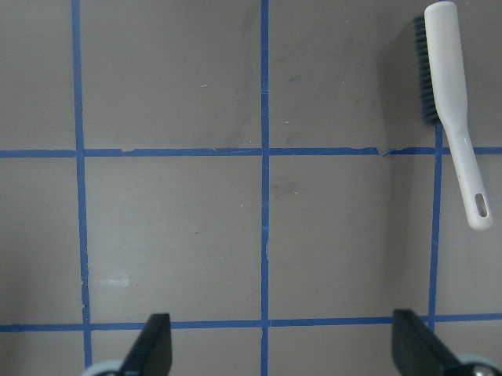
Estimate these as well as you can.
width check, the handle @ (478, 211) vs 40 mm: is it wider
(yes/no) Answer: no
